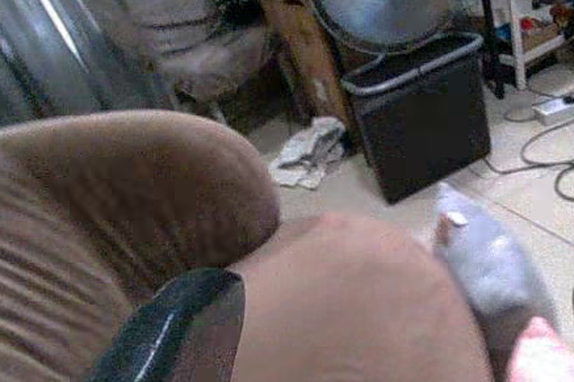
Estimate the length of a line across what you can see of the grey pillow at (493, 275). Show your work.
Physical size ≈ 10.2 cm
Opposite edges: (462, 290), (530, 258)
Size in pixels = √((530 − 462)² + (290 − 258)²) = 75 px
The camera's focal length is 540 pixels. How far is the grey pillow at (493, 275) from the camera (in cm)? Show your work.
Depth = focal length × physical size ÷ size in pixels = 540 × 10.2 ÷ 75 = 73.4 cm
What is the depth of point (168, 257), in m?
0.833
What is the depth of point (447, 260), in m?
0.781
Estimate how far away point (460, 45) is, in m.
1.498
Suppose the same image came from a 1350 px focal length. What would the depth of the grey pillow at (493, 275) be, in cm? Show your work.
Depth = focal length × physical size ÷ size in pixels = 1350 × 10.2 ÷ 75 = 183.6 cm
